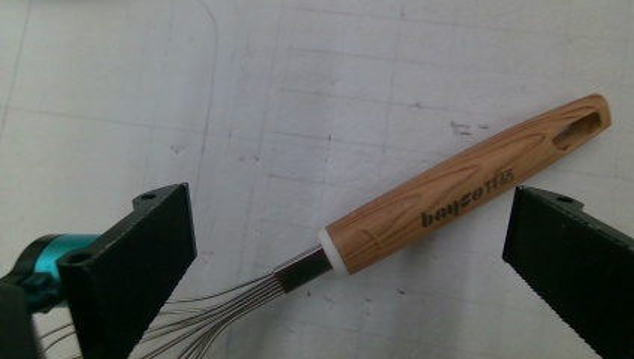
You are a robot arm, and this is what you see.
- Can I get the width of the light wooden handle?
- 1.9 cm
- Work out how long the light wooden handle is.
- 12.0 cm
